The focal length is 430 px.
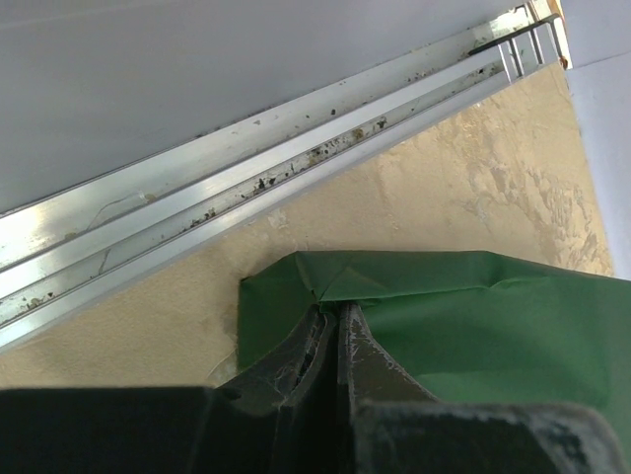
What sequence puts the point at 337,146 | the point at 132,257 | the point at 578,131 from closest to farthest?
1. the point at 132,257
2. the point at 337,146
3. the point at 578,131

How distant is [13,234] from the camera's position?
200mm

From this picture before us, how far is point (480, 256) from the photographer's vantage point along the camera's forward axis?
0.190m

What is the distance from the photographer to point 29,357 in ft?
0.544

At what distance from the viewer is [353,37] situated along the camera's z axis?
281 mm

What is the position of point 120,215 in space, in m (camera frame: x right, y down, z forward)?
(-0.089, -0.010, 0.204)

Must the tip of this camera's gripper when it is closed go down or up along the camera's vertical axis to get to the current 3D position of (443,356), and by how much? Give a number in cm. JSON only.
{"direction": "down", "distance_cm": 2.4}

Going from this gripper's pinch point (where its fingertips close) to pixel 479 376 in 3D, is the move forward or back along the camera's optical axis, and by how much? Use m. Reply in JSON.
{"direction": "forward", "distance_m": 0.025}

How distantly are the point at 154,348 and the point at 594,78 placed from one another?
37.1 cm

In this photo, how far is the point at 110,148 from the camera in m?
0.220

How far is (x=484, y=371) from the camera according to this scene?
0.573 ft

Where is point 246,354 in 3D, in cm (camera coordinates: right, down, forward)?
(-3.0, 5.2, 19.3)

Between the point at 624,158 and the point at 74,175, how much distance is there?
0.395 meters

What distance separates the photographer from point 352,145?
253 millimetres

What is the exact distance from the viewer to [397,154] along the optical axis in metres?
0.241

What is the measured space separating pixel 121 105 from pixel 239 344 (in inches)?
5.17

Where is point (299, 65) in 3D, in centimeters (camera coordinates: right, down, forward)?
(-0.9, -10.5, 26.4)

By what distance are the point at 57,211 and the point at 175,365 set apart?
92 mm

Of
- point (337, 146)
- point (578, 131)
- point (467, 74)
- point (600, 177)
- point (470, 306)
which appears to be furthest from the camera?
point (600, 177)

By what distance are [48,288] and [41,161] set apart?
0.061 meters

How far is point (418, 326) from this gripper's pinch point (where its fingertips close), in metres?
0.042

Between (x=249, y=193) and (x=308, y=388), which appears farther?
(x=249, y=193)

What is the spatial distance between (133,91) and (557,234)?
0.303m

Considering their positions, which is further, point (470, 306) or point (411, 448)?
point (470, 306)

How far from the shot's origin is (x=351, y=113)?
250 millimetres

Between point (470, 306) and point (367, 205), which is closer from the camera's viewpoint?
point (470, 306)

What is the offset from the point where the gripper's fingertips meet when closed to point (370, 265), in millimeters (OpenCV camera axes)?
(15, -14, 29)
